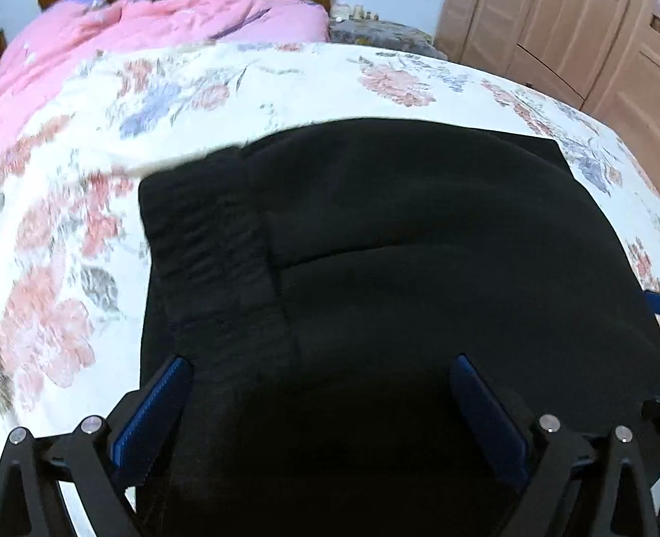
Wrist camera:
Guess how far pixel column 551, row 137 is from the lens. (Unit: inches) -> Roughly 12.3 inches.
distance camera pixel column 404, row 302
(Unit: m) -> Roughly 0.112 metres.
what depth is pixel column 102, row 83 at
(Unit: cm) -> Roughly 29.1 centimetres.
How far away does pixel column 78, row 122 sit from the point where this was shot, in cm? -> Roughly 24.8 centimetres.
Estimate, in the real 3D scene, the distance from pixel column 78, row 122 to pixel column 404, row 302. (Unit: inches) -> Roughly 15.6 inches.
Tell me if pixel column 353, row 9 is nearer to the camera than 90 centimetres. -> No.
